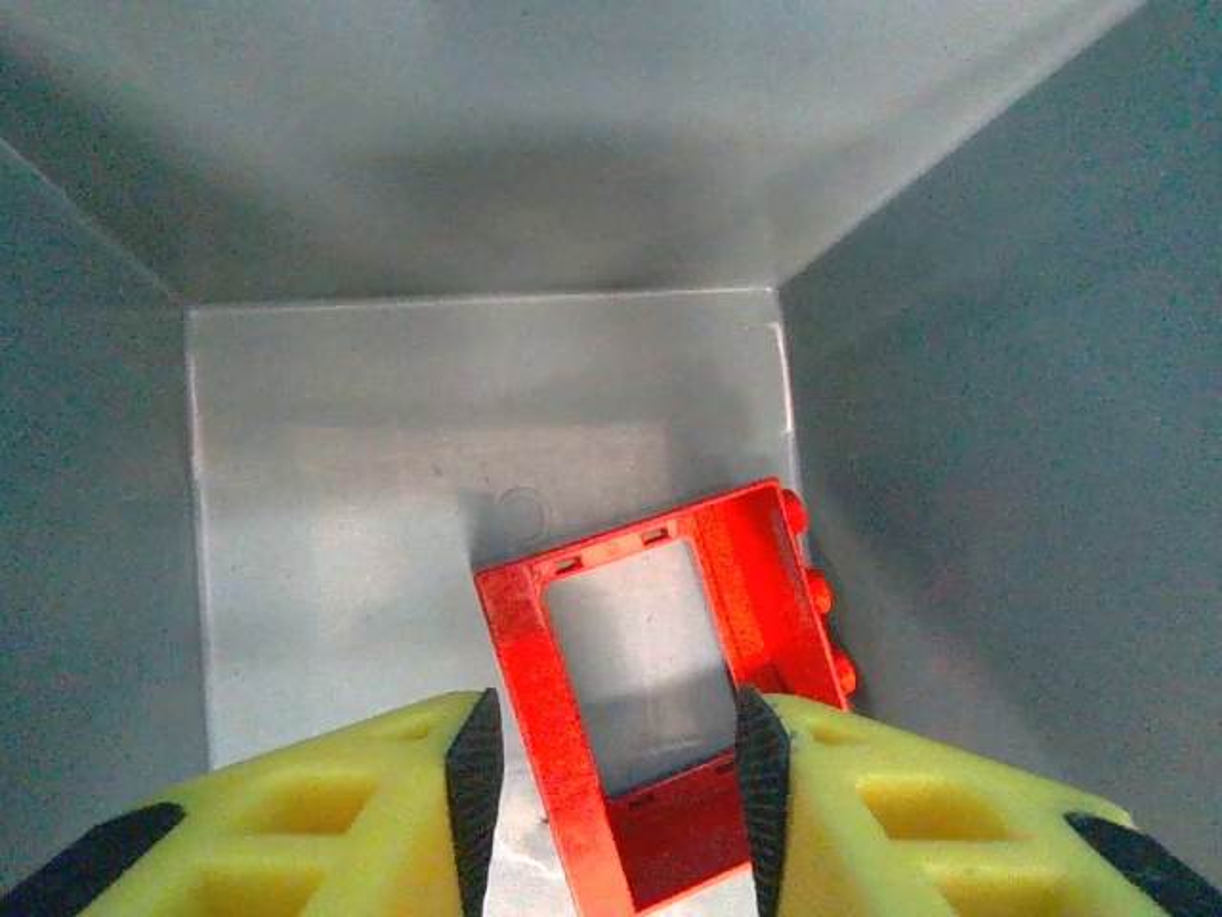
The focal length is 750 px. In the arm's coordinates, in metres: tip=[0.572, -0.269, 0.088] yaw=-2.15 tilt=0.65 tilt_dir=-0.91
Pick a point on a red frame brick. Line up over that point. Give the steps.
Red frame brick: pixel (535, 669)
Spot straight below the gripper: (575, 687)
Error right in the picture ≈ -0.007 m
Error up in the picture ≈ 0.003 m
Picture right, in the arm's axes = (cos(yaw), sin(yaw)) = (cos(-2.15), sin(-2.15)) = (-0.547, -0.837)
Picture up, in the arm's axes = (-sin(yaw), cos(yaw)) = (0.837, -0.547)
Move = error right * picture right + error up * picture up = -0.007 * (-0.547, -0.837) + 0.003 * (0.837, -0.547) = (0.006, 0.004) m
Goal = tip + move = (0.572, -0.269) + (0.006, 0.004) = (0.578, -0.265) m
Length of the move = sqrt(0.006^2 + 0.004^2) = 0.007 m
Lined up already (within 0.02 m)? 0.007 < 0.02, so yes
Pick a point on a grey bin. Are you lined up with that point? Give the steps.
Grey bin: pixel (382, 459)
Spot straight below the gripper: (575, 687)
Error right in the picture ≈ -0.035 m
Error up in the picture ≈ 0.041 m
Picture right, in the arm's axes = (cos(yaw), sin(yaw)) = (cos(-2.15), sin(-2.15)) = (-0.547, -0.837)
Picture up, in the arm's axes = (-sin(yaw), cos(yaw)) = (0.837, -0.547)
Move = error right * picture right + error up * picture up = -0.035 * (-0.547, -0.837) + 0.041 * (0.837, -0.547) = (0.053, 0.007) m
Goal = tip + move = (0.572, -0.269) + (0.053, 0.007) = (0.625, -0.262) m
Length of the move = sqrt(0.053^2 + 0.007^2) = 0.053 m
Lined up (within 0.02 m)? 0.053 >= 0.02, so no
